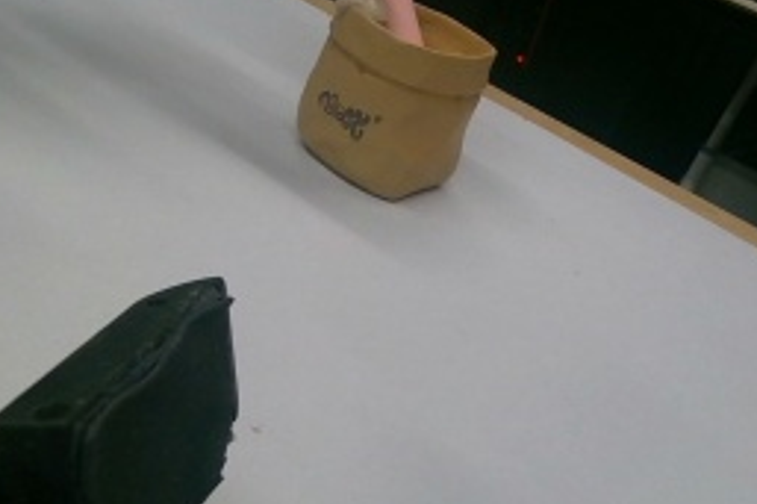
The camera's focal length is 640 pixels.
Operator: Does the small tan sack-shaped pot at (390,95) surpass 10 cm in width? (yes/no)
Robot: no
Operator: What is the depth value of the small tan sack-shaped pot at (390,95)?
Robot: The camera is 285 mm from the small tan sack-shaped pot at (390,95).
